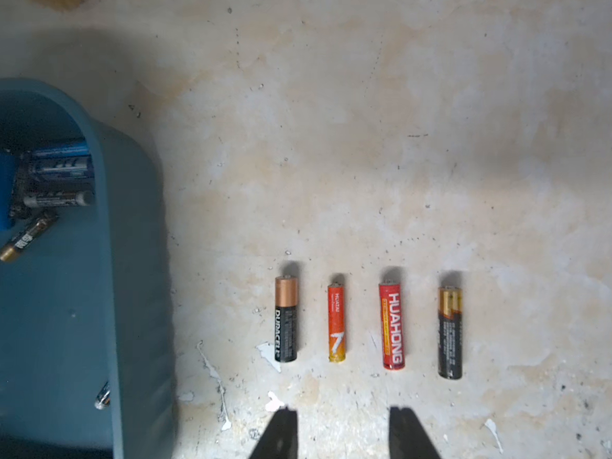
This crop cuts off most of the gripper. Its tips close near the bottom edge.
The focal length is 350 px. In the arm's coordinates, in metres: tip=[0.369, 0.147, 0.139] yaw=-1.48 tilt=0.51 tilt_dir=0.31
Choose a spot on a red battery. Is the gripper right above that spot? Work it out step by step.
Red battery: pixel (388, 288)
Spot straight below the gripper: (357, 324)
Offset right in the picture ≈ 0.018 m
Offset up in the picture ≈ 0.022 m
Picture right, in the arm's axes = (cos(yaw), sin(yaw)) = (cos(-1.48), sin(-1.48)) = (0.091, -0.996)
Picture up, in the arm's axes = (-sin(yaw), cos(yaw)) = (0.996, 0.091)
Move = offset right × picture right + offset up × picture up = 0.018 × (0.091, -0.996) + 0.022 × (0.996, 0.091) = (0.024, -0.016) m
Goal = tip + move = (0.369, 0.147) + (0.024, -0.016) = (0.393, 0.131) m
Distance to move = √(0.024² + (-0.016)²) = 0.029 m
Lined up (within 0.02 m)? 0.029 ≥ 0.02, so no
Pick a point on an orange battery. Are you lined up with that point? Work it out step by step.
Orange battery: pixel (336, 291)
Spot straight below the gripper: (357, 324)
Offset right in the picture ≈ -0.013 m
Offset up in the picture ≈ 0.020 m
Picture right, in the arm's axes = (cos(yaw), sin(yaw)) = (cos(-1.48), sin(-1.48)) = (0.091, -0.996)
Picture up, in the arm's axes = (-sin(yaw), cos(yaw)) = (0.996, 0.091)
Move = offset right × picture right + offset up × picture up = -0.013 × (0.091, -0.996) + 0.020 × (0.996, 0.091) = (0.019, 0.015) m
Goal = tip + move = (0.369, 0.147) + (0.019, 0.015) = (0.388, 0.162) m
Distance to move = √(0.019² + 0.015²) = 0.024 m
Lined up (within 0.02 m)? 0.024 ≥ 0.02, so no
